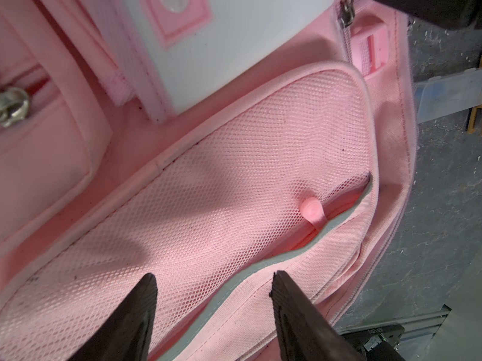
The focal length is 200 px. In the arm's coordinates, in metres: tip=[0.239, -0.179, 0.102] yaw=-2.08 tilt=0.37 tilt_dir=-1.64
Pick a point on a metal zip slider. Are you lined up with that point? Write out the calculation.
Metal zip slider: pixel (5, 110)
Spot straight below the gripper: (201, 258)
Offset right in the image ≈ -0.067 m
Offset up in the image ≈ 0.076 m
Image right, in the arm's axes = (cos(yaw), sin(yaw)) = (cos(-2.08), sin(-2.08)) = (-0.487, -0.873)
Image up, in the arm's axes = (-sin(yaw), cos(yaw)) = (0.873, -0.487)
Move = offset right · image right + offset up · image up = -0.067 · (-0.487, -0.873) + 0.076 · (0.873, -0.487) = (0.099, 0.021) m
New position = tip + move = (0.239, -0.179) + (0.099, 0.021) = (0.338, -0.158) m
Length of the move = √(0.099² + 0.021²) = 0.101 m
Lined up (within 0.02 m)? 0.101 ≥ 0.02, so no
